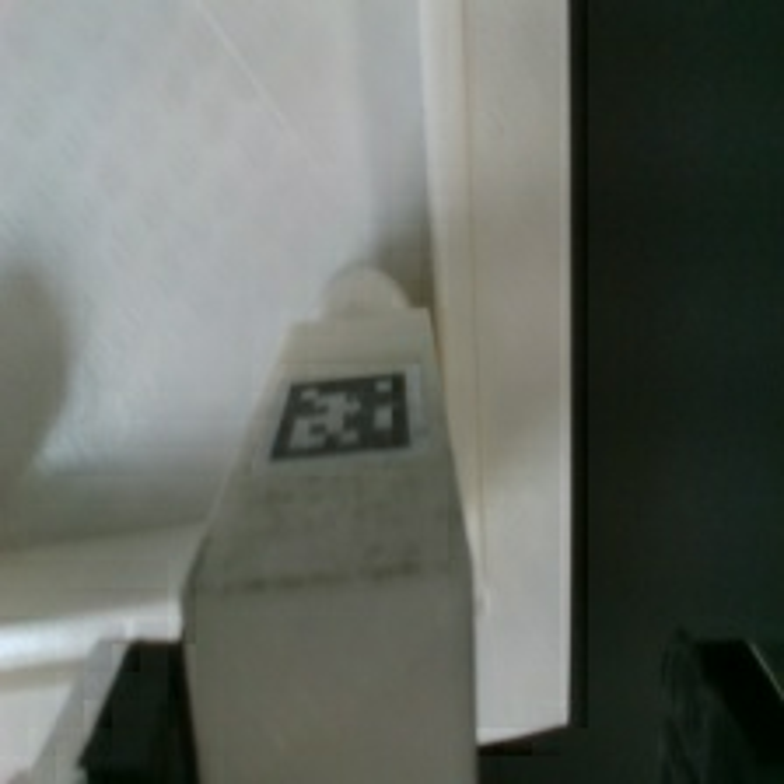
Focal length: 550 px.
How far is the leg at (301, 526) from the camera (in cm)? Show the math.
True size ≈ 2.7 cm
Edge pixels: (208, 526), (463, 526)
Size in pixels = 463 - 208 = 255 px
Depth = focal length × true size / size in pixels = 550 × 2.7 / 255 = 5.8 cm
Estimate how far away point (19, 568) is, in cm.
14.3
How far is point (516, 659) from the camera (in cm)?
13.1
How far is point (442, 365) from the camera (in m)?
0.122
